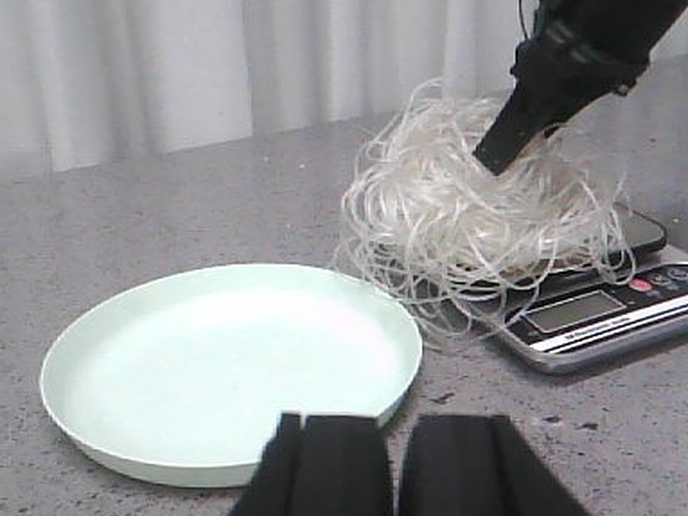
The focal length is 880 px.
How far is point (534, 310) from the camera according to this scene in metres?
0.460

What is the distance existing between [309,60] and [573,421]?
0.537m

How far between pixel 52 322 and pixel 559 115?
306 millimetres

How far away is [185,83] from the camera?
0.789 metres

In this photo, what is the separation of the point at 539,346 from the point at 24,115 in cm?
50.1

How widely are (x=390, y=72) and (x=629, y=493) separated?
612 mm

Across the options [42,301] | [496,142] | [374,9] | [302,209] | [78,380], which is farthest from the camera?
[374,9]

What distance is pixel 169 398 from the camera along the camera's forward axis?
0.433 metres

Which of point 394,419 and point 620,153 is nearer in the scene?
point 394,419

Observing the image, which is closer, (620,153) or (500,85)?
(620,153)

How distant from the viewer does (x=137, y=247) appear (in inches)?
23.99

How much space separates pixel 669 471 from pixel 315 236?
0.311 m

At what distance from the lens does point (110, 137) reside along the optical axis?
77.9 centimetres

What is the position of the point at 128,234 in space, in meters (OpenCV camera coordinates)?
(-0.150, -0.016, 0.629)

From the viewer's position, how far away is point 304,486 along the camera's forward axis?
0.308 feet

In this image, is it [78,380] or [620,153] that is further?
[620,153]

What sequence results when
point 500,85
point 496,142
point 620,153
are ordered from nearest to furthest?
1. point 496,142
2. point 620,153
3. point 500,85

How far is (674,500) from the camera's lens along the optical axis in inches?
14.04

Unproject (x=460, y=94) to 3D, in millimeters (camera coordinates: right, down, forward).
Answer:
(123, -172, 923)

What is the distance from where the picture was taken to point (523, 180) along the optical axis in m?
0.479

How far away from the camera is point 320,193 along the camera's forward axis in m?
0.692

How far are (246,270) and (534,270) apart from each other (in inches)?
6.57

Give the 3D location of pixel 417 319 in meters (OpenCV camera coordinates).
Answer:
(0.041, 0.034, 0.492)
